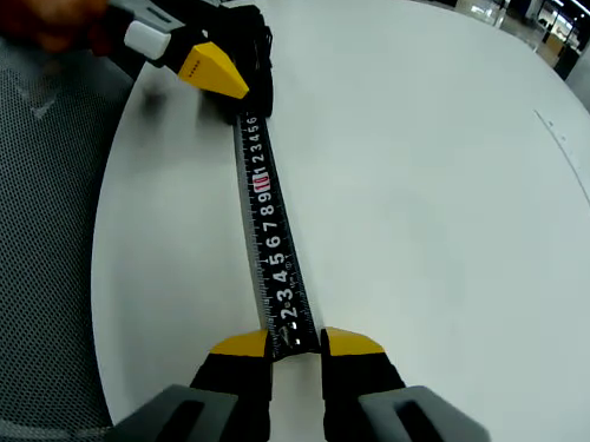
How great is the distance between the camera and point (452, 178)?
0.170 m

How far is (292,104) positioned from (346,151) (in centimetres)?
6.9

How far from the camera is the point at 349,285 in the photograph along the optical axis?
0.140m

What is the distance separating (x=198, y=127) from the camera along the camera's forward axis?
195mm

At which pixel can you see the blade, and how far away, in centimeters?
(270,229), 13.5 centimeters

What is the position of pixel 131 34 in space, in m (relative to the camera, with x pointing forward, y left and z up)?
(0.097, 0.103, 0.115)

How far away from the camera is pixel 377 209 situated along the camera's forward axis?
0.525ft

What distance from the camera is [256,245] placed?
0.432 ft

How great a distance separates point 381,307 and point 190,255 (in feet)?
0.401

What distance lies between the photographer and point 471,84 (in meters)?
0.231

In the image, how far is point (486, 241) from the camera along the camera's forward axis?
0.485 ft

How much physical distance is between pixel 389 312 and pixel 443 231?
69 millimetres

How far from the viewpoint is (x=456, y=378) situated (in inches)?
4.38

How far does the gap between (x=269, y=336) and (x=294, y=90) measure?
0.205 meters

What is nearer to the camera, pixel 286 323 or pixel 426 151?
pixel 286 323

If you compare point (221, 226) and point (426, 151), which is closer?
point (221, 226)

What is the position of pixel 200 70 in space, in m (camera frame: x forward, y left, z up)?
(0.128, 0.060, 0.094)

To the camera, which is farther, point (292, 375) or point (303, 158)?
point (303, 158)
